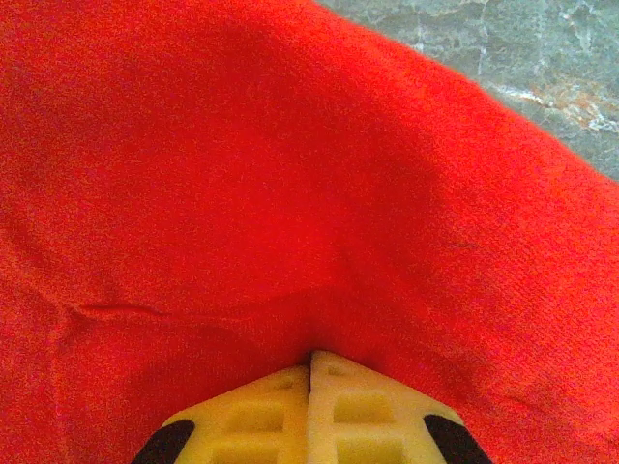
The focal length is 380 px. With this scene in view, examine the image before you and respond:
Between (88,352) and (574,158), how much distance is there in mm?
121

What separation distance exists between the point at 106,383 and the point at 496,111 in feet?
0.35

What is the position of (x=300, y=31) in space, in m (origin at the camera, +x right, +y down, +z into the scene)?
(-0.001, -0.039, 0.074)

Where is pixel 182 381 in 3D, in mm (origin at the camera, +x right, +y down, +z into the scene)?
(-28, 34, 87)

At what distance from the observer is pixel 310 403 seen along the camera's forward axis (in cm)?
6.8

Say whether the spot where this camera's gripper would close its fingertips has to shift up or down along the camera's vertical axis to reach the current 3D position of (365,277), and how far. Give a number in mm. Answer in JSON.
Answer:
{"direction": "up", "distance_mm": 25}

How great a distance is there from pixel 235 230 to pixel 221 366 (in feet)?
0.10

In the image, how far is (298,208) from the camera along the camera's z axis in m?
0.08

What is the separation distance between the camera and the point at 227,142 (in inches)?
3.12

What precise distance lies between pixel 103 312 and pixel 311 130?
0.06 m

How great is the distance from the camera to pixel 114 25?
0.07 meters

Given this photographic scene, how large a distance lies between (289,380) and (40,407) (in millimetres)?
57

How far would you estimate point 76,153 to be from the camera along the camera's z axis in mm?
75

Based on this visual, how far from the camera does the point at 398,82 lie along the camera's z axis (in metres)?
0.08

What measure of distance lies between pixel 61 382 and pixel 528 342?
10.6cm

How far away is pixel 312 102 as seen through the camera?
0.08 meters

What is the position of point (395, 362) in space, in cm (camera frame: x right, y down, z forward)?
(2.1, 3.1, 9.0)

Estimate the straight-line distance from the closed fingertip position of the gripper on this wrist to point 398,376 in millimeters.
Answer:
22

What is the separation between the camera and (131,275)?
0.264ft

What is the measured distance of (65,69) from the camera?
0.07 metres

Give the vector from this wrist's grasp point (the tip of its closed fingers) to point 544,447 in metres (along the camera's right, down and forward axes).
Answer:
(0.060, 0.020, 0.003)

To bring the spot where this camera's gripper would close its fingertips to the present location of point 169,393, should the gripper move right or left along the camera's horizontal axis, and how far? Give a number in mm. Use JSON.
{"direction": "left", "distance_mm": 32}
